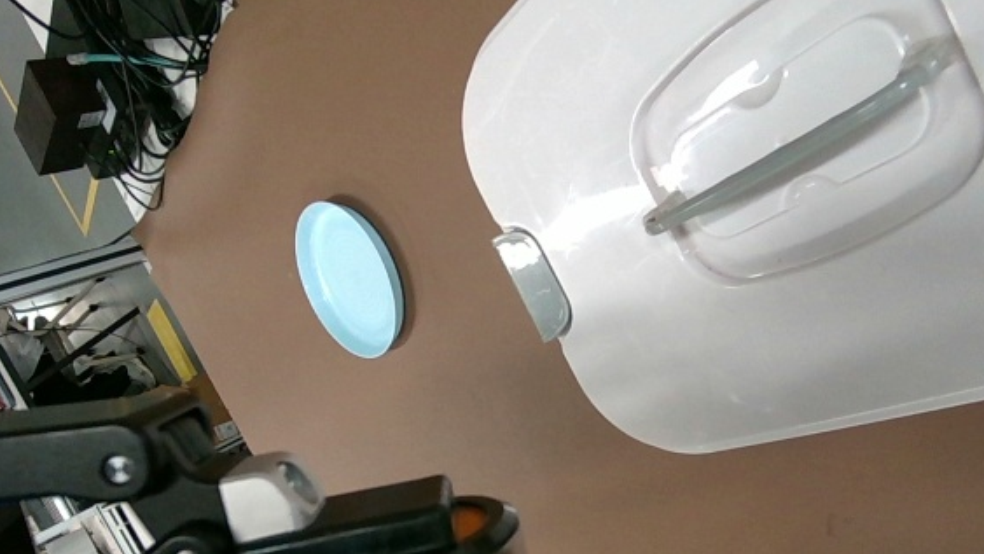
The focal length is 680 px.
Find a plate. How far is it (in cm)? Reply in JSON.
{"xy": [348, 270], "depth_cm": 76.7}
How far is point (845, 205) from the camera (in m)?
0.256
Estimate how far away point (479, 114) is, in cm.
35.3
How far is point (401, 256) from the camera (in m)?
0.701
